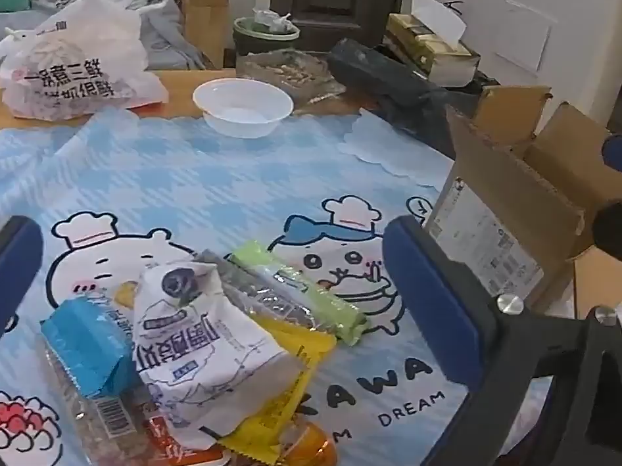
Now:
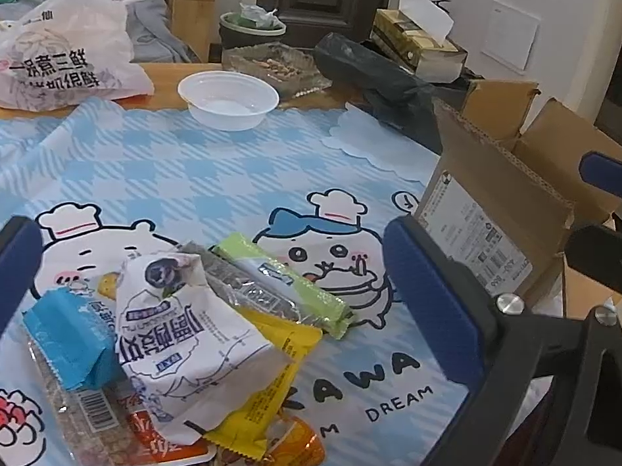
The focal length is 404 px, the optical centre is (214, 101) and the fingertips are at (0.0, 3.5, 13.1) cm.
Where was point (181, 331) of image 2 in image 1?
[197, 339]
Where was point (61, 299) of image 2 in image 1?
[79, 308]
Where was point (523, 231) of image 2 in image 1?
[534, 236]
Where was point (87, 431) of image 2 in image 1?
[103, 437]
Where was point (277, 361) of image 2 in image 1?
[291, 368]
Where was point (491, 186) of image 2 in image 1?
[503, 193]
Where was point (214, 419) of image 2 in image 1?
[229, 425]
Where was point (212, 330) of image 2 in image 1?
[227, 338]
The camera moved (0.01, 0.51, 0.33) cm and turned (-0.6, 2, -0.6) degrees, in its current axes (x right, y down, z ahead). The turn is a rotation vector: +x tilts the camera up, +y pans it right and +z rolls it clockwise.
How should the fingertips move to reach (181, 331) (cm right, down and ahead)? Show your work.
In image 1: (197, 339)
Lens distortion: too large to triangulate
Estimated depth ≈ 21.1 cm
Right of the camera ≈ -2.0 cm
Down from the camera ≈ 13.6 cm
From the fingertips = (right, down, depth) - fingertips = (-2.0, 13.6, 21.1) - (0.0, 3.5, 13.1) = (-2.0, 10.1, 8.0) cm
Between the fingers? no
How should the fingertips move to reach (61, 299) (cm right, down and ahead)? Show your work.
In image 1: (79, 308)
Lens distortion: too large to triangulate
Estimated depth ≈ 22.8 cm
Right of the camera ≈ -10.0 cm
Down from the camera ≈ 12.9 cm
From the fingertips = (right, down, depth) - fingertips = (-10.0, 12.9, 22.8) - (0.0, 3.5, 13.1) = (-10.0, 9.4, 9.7) cm
Between the fingers? no
